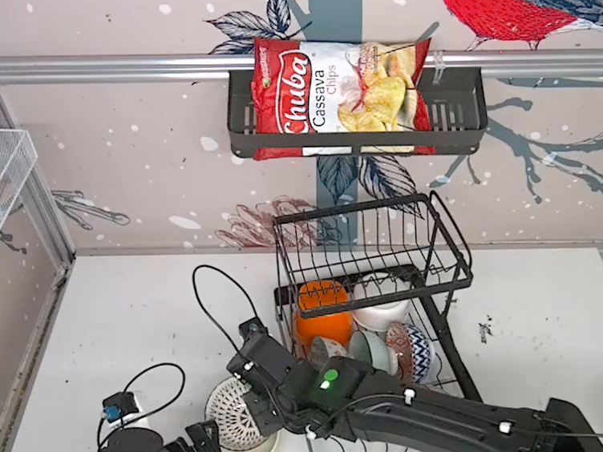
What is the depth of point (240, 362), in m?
0.644
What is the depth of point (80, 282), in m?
1.206
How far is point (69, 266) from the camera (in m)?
1.261
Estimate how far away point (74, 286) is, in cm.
119.9
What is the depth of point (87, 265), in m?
1.228
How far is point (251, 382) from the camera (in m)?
0.664
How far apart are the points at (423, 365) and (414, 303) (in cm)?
19.6
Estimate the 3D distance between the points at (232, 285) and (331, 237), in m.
0.581
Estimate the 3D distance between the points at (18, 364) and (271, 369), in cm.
70.2
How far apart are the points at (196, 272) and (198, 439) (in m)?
0.219
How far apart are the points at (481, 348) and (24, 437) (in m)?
0.816
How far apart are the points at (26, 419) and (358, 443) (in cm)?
66.0
